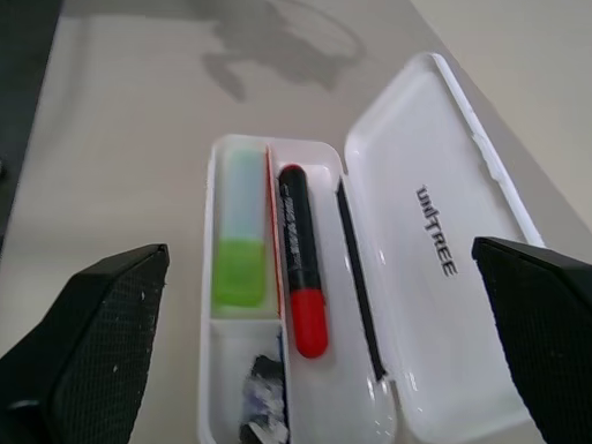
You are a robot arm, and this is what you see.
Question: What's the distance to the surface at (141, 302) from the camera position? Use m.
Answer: approximately 0.085 meters

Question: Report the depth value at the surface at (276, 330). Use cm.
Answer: approximately 23.8 centimeters

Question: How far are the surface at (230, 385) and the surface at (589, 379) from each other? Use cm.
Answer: approximately 17.5 centimeters

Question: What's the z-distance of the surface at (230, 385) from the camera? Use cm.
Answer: approximately 21.5 centimeters

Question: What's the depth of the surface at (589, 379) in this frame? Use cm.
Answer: approximately 6.6 centimeters

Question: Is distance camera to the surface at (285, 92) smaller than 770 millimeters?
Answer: yep

